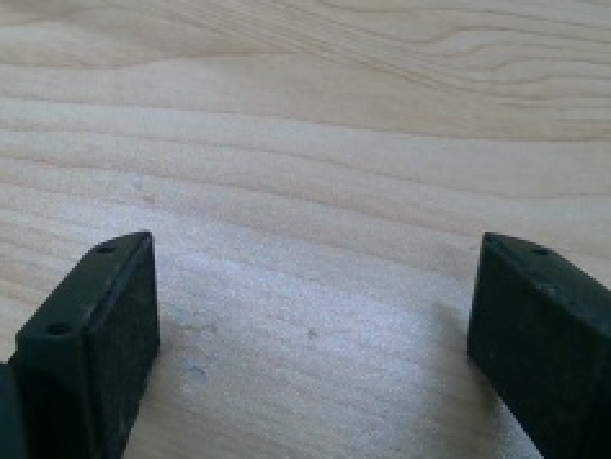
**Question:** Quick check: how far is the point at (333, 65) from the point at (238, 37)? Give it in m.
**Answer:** 0.027

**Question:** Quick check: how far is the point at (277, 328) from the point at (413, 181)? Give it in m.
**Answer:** 0.048

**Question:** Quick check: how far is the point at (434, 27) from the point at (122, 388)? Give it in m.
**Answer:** 0.130

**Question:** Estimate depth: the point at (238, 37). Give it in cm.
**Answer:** 15.3

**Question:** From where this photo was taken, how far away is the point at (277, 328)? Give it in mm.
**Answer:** 110

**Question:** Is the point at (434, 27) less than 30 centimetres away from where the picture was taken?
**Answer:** Yes

